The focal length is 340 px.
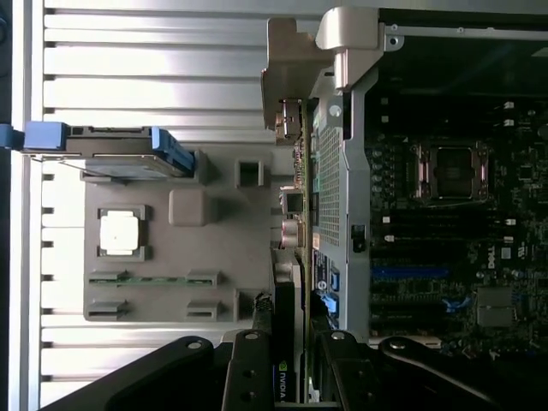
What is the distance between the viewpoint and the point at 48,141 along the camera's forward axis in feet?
0.80

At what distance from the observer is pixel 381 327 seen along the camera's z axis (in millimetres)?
391

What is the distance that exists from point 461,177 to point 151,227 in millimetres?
371

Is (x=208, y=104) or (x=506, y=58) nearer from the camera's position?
(x=506, y=58)

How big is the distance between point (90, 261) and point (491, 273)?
1.560ft

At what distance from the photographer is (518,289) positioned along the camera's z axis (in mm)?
399

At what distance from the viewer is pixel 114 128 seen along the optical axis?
9.89 inches

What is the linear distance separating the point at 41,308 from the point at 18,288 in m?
0.04

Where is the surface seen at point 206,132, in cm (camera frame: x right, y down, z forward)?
(-8.0, -9.3, 40.6)

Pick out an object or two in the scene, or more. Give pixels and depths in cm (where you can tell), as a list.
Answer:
- gpu [286,342]: 13.2 cm
- end bracket [288,64]

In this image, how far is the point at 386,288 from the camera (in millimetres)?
393

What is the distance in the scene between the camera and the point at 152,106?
1.329ft

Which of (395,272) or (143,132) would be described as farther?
(395,272)

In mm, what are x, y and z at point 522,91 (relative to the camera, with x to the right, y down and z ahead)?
(286, -136, 382)

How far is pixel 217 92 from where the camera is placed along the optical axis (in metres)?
0.41

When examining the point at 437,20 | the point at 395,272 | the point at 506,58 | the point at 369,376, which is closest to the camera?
the point at 369,376

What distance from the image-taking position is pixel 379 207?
392 mm

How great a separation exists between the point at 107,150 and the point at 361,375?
0.775 feet
